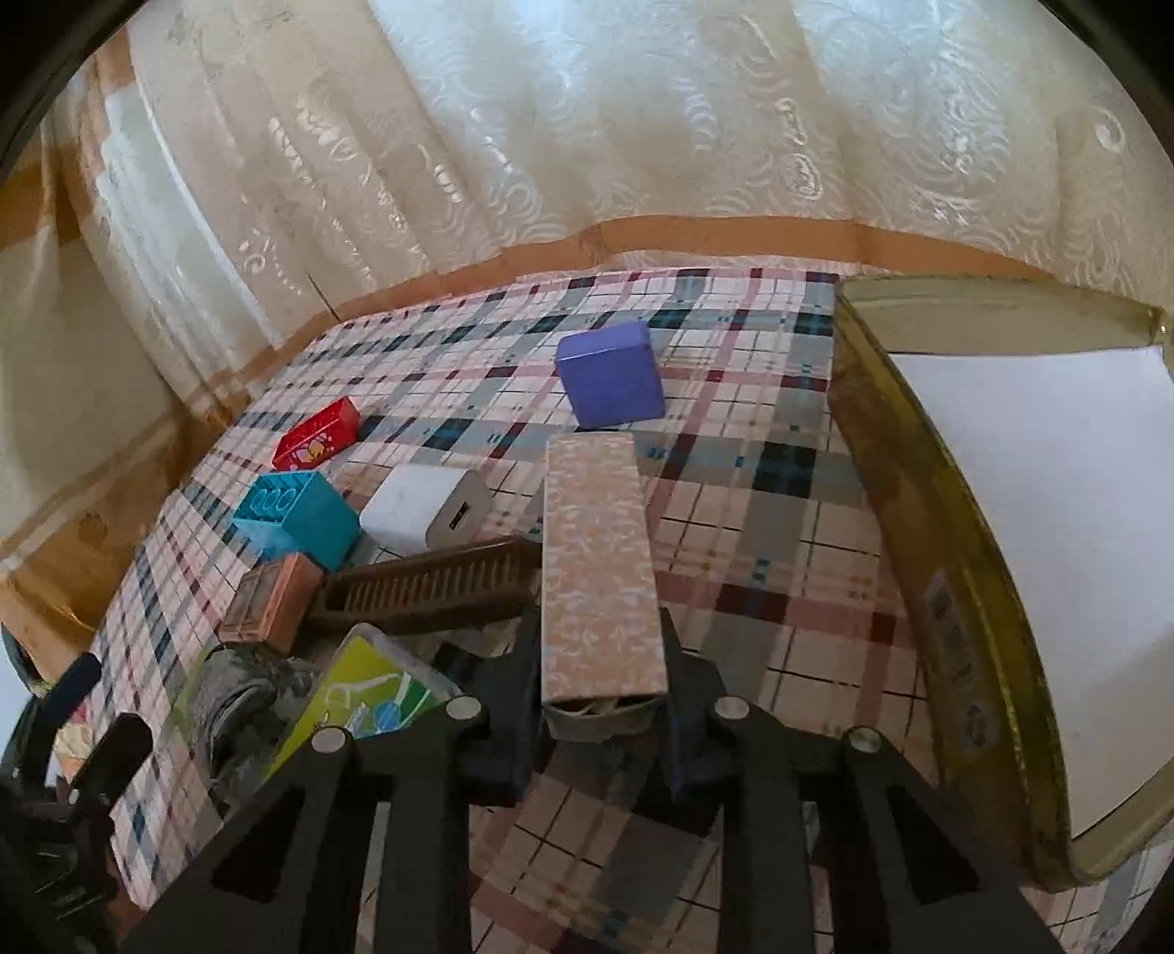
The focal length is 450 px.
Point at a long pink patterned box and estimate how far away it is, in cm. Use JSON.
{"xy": [601, 610], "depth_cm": 9.2}
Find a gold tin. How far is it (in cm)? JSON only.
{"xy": [960, 627], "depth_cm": 7.3}
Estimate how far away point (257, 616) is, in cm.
14.5
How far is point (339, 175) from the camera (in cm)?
30.5
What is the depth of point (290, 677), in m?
0.123
